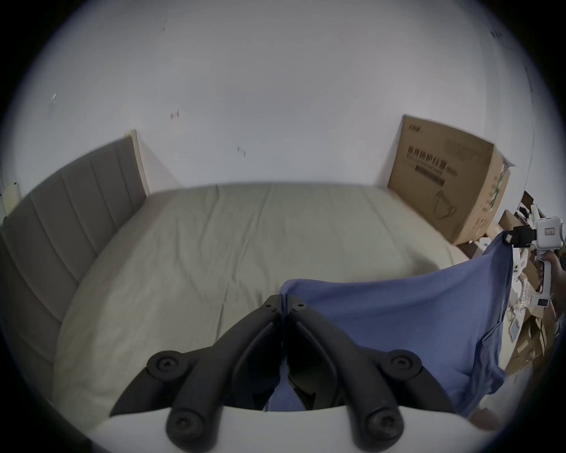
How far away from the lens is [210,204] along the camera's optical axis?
0.649 m

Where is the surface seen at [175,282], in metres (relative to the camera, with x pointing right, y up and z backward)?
(-0.266, -0.136, -0.344)

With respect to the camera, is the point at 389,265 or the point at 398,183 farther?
the point at 398,183

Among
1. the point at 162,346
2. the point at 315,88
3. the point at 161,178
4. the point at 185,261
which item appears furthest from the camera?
the point at 161,178

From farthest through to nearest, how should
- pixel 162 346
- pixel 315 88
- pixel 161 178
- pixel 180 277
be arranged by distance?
pixel 161 178 → pixel 315 88 → pixel 180 277 → pixel 162 346

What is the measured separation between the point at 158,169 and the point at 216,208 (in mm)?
497

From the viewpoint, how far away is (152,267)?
0.370 m

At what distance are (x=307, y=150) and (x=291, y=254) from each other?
59.5 centimetres

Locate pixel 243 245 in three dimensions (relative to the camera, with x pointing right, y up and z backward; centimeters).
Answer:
(-11.1, -5.2, -46.3)

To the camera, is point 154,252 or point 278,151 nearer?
point 154,252

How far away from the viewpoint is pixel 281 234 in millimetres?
512

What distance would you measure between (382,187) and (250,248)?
93.0 centimetres

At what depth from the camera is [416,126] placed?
62.8cm

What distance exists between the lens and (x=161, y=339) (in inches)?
8.95

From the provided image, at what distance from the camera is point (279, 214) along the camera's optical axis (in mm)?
600

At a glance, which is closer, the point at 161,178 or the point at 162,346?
the point at 162,346

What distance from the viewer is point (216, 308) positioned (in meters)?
0.306

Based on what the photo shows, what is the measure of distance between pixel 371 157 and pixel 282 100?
60.1 cm

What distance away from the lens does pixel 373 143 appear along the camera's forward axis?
79.9 centimetres

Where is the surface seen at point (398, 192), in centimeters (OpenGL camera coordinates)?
(71.7, 22.0, -87.6)

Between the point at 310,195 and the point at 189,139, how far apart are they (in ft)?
2.161

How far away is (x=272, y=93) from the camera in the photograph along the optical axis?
0.608 meters

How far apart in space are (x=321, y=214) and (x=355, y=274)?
28.4 centimetres
